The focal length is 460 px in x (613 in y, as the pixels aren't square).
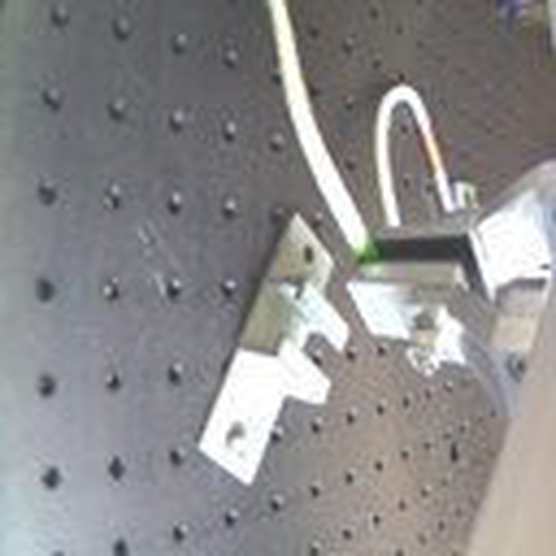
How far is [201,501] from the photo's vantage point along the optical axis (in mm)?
177

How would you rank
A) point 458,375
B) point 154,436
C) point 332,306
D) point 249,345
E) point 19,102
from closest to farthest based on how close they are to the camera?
point 19,102
point 154,436
point 249,345
point 332,306
point 458,375

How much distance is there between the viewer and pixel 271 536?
0.199m

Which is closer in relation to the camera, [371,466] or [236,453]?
[236,453]

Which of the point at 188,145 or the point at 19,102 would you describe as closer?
the point at 19,102

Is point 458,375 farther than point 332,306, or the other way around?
point 458,375

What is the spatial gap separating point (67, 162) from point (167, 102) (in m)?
0.044

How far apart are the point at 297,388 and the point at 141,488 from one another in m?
0.069

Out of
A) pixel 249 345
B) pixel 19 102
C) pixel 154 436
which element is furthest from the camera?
pixel 249 345

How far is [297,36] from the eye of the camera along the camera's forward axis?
0.213m

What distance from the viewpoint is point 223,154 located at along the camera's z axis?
7.34 inches

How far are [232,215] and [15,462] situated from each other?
0.366ft

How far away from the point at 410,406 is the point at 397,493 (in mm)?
41

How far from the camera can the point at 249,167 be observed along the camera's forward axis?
0.639 ft

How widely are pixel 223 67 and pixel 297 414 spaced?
4.81 inches

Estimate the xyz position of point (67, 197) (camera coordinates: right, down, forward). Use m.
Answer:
(-0.072, -0.021, 0.146)

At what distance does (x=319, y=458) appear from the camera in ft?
0.714

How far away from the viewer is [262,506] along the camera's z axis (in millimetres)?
196

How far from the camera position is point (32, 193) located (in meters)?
0.139

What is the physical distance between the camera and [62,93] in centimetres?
14.5

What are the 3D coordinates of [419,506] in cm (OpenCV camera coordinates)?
(9.4, 11.1, 27.2)

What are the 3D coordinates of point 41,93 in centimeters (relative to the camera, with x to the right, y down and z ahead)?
(-8.1, -4.8, 14.0)

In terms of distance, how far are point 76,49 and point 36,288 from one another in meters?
0.066
